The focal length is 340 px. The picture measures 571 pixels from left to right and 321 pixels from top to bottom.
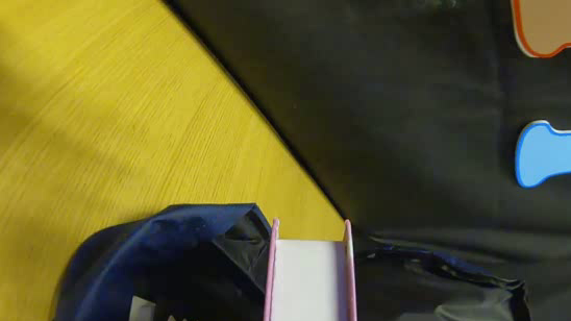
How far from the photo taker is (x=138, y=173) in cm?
25.6

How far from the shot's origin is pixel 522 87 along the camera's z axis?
0.30 m

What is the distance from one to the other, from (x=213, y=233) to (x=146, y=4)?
27.5 centimetres

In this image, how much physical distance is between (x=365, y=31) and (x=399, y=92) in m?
0.10

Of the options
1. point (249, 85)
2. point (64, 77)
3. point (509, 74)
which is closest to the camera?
point (64, 77)

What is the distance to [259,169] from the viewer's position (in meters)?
0.43

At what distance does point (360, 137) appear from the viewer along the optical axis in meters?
0.44

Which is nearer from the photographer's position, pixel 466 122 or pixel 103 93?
pixel 103 93

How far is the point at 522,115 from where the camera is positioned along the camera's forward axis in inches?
13.24

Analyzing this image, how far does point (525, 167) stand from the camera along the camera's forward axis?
41.1 cm

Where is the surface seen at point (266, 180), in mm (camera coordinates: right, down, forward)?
(-25, 29, 431)

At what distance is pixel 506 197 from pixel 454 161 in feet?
0.52

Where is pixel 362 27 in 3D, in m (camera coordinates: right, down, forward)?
(0.070, -0.152, 0.300)

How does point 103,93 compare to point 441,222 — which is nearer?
point 103,93

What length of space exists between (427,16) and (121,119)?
286 mm

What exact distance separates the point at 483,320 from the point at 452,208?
15.01 inches

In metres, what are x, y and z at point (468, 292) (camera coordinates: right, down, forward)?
(0.142, 0.110, 0.210)

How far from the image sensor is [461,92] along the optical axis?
33.7cm

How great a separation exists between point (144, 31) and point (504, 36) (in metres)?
0.35

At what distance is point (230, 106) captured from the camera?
0.39 metres

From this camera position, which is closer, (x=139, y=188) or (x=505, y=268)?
(x=139, y=188)

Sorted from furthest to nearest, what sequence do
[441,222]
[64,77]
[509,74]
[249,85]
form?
[441,222] > [249,85] > [509,74] > [64,77]

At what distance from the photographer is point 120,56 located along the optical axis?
0.26 metres
